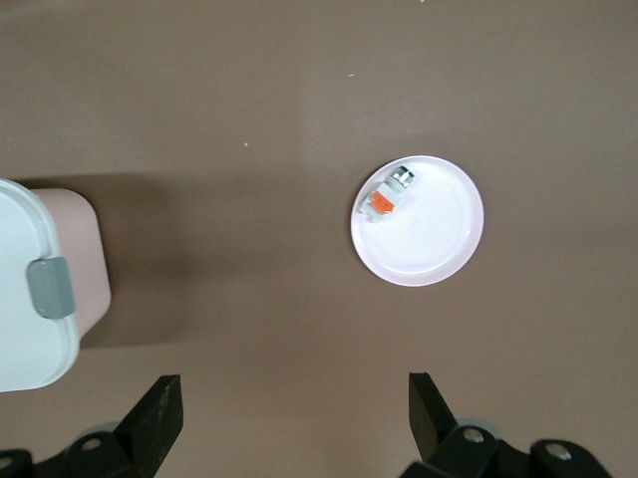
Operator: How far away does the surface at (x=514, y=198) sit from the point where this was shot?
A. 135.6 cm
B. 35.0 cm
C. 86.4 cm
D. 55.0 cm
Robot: D. 55.0 cm
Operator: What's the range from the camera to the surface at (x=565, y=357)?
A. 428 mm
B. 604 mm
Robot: B. 604 mm
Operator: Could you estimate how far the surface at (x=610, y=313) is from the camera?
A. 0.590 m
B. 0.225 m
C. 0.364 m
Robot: A. 0.590 m
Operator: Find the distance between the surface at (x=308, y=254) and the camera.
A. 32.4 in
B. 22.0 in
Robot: B. 22.0 in
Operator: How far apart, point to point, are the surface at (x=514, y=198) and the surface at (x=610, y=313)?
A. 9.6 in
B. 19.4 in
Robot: A. 9.6 in
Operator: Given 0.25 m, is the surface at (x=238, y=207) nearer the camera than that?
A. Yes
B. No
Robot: B. No
